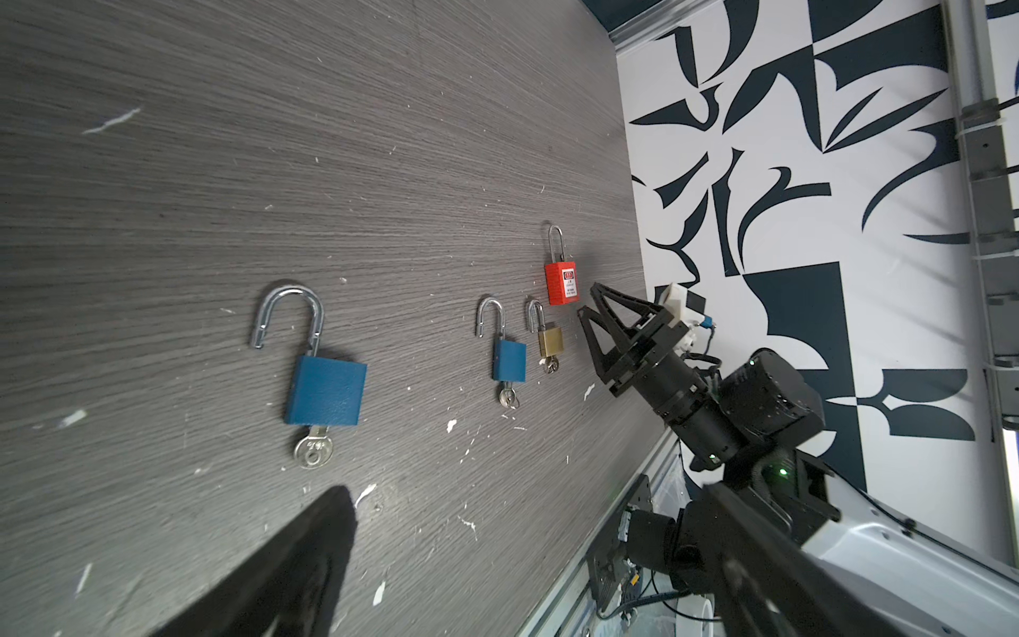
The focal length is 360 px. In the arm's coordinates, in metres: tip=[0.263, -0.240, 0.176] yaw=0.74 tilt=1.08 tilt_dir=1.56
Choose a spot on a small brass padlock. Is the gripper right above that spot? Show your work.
Small brass padlock: at (550, 341)
Where the gripper would land: (518, 510)
Error right in the image ≈ 0.252 m
Error up in the image ≈ 0.084 m
Image right, in the arm's axes = (cos(yaw), sin(yaw)) = (cos(0.74), sin(0.74)) = (0.738, 0.674)
Image up, in the arm's axes = (-sin(yaw), cos(yaw)) = (-0.674, 0.738)
Move = error right · image right + error up · image up = 0.252 · (0.738, 0.674) + 0.084 · (-0.674, 0.738) = (0.129, 0.232) m
Goal = tip + move = (0.263, -0.240) + (0.129, 0.232) = (0.392, -0.008) m
Length of the move = √(0.129² + 0.232²) = 0.265 m
Lined up (within 0.02 m)? 0.265 ≥ 0.02, so no
